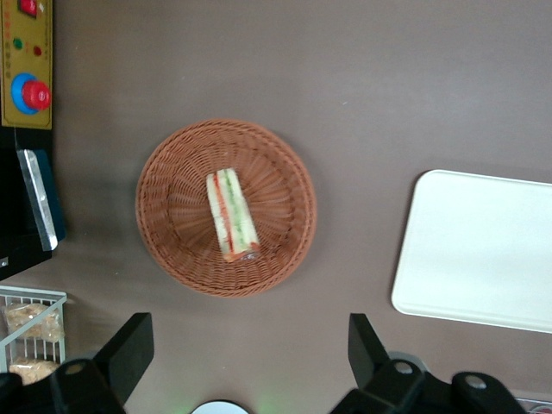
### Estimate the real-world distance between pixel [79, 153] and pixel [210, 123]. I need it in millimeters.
Around 257mm

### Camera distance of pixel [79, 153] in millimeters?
Around 582mm

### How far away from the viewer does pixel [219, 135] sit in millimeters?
Around 533mm

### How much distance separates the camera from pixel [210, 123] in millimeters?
Around 509mm

